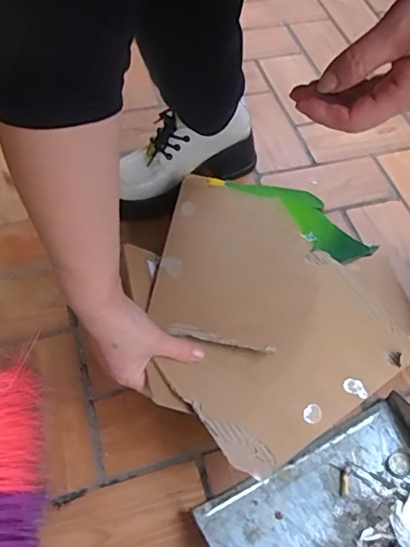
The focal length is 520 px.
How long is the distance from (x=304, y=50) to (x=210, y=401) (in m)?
0.775

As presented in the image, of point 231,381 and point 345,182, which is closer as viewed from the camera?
point 231,381

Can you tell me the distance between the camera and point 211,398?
48.4cm

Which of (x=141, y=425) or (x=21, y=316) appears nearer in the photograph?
(x=141, y=425)

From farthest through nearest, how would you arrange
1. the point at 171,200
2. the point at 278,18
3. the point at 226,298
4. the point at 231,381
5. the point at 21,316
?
the point at 278,18, the point at 171,200, the point at 21,316, the point at 226,298, the point at 231,381

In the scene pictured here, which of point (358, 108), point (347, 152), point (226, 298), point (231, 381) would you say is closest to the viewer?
point (358, 108)

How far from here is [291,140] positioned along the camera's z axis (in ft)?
2.826

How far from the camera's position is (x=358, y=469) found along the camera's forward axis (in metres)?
0.545

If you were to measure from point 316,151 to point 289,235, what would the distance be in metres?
0.228

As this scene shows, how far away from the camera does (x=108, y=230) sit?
16.10 inches

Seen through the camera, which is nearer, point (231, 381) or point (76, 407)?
point (231, 381)

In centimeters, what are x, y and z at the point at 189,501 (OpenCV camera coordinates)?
(-1.5, 24.0, 53.4)

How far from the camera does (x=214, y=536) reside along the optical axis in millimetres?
505

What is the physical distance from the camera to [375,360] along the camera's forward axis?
1.900ft

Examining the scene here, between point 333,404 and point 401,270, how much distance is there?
0.268m

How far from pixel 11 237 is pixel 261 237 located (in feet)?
1.124

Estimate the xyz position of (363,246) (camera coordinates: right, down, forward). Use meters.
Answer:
(0.226, -0.037, 0.727)

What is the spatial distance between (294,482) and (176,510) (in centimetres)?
12.9

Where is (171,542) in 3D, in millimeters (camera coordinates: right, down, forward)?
(-34, 271, 506)

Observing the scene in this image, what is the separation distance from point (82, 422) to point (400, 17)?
50.0 centimetres

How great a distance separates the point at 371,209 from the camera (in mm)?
773

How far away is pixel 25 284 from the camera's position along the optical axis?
2.318 ft

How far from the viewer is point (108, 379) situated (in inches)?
24.76
